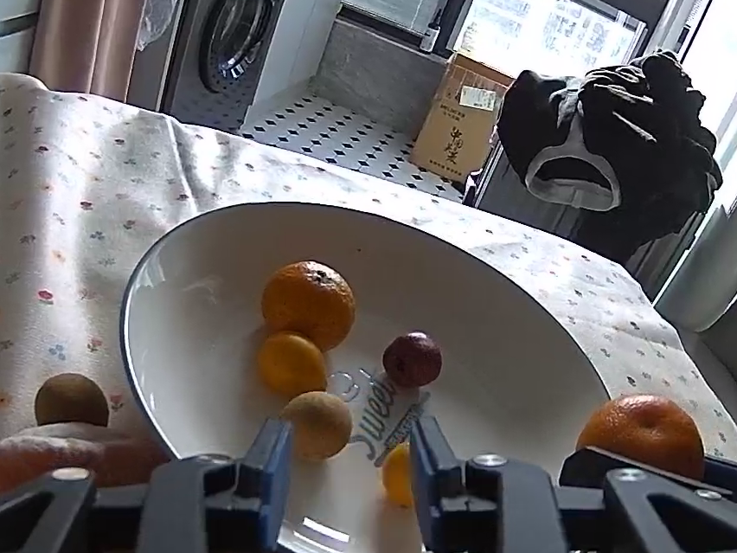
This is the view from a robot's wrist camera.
Calculate the distance from the white plate @ column 517, row 390 to the brown fruit @ column 412, row 359. A rough figure will do.
0.06m
Estimate the camera's range to the brown fruit @ column 412, row 359. A rough figure will do.
0.27m
Can the hand, opened 0.01m, get around the brown fruit @ column 412, row 359? (Y/N)
N
